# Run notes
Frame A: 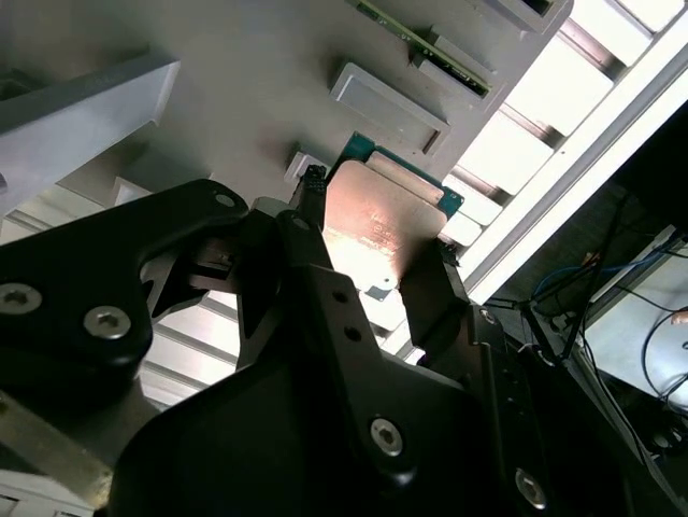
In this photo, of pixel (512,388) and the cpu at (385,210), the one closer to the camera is pixel (512,388).
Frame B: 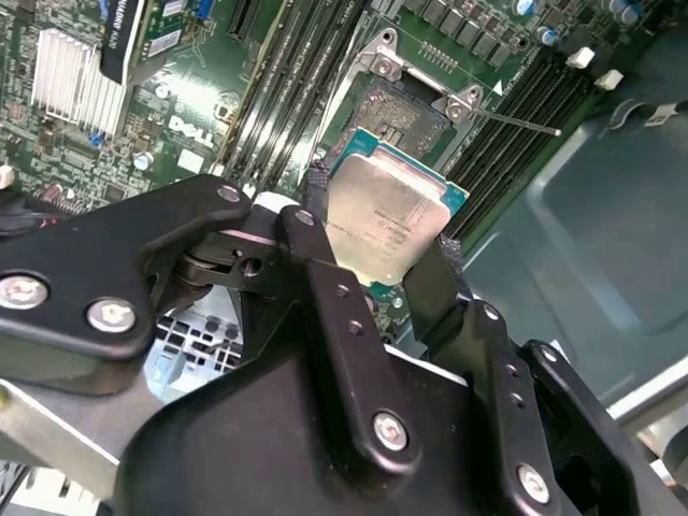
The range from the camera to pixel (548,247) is 9 in.
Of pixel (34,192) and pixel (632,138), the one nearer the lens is pixel (632,138).
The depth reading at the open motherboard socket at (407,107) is 9 in.
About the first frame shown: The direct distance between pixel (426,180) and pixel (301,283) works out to 3 in.
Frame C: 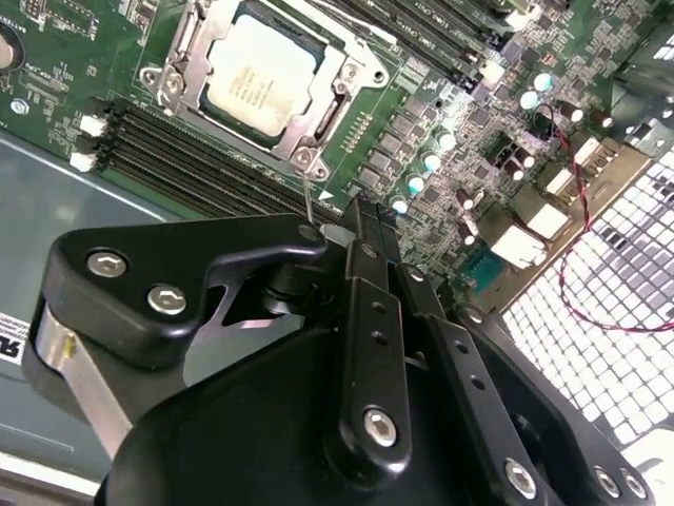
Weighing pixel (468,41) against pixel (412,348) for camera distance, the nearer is pixel (412,348).
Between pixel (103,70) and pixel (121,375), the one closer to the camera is pixel (121,375).
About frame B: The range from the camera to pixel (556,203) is 9 in.
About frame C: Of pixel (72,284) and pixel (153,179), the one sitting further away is pixel (153,179).
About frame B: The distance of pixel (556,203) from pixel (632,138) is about 2 in.
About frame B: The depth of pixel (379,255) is 6 in.
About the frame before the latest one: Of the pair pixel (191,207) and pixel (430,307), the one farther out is pixel (430,307).
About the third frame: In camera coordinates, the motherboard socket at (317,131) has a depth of 9 in.
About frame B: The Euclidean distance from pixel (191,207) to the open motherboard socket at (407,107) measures 7 in.
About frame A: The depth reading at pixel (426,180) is 6 in.
